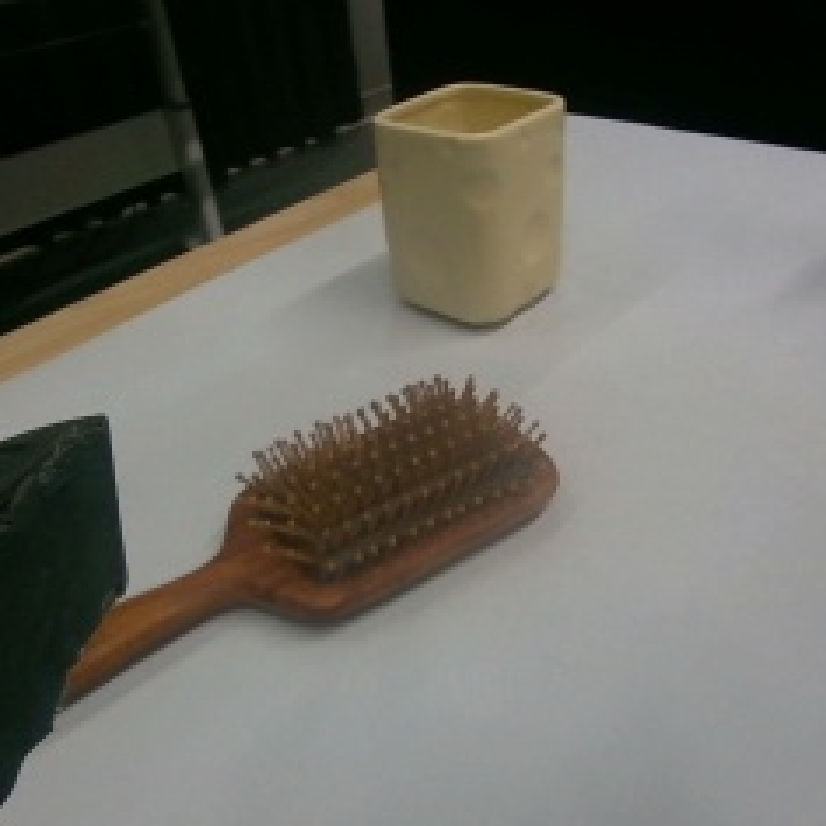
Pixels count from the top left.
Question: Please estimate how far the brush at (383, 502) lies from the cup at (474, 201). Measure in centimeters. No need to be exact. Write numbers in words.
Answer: seventeen centimetres

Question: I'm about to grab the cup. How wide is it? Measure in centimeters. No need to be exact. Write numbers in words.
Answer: ten centimetres

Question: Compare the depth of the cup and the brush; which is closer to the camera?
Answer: the brush

